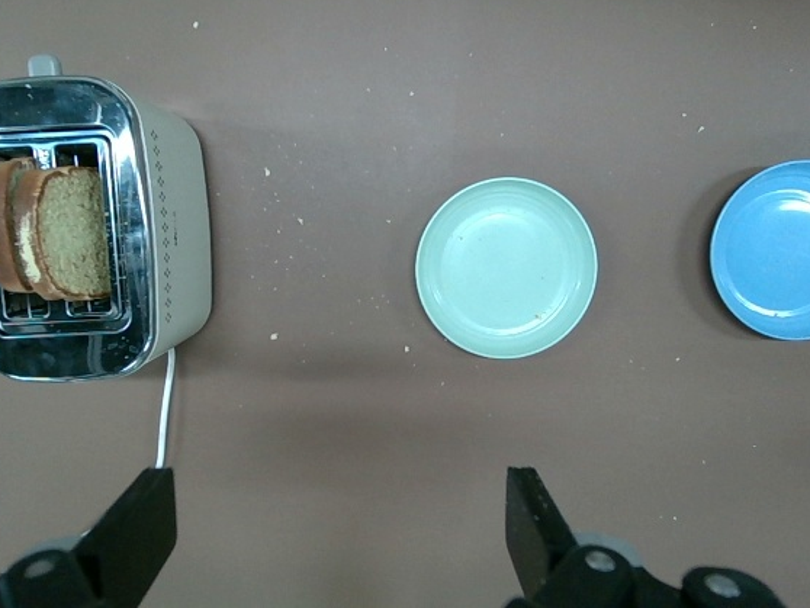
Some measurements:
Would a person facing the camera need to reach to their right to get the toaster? Yes.
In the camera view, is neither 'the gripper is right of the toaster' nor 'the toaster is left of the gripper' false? Yes.
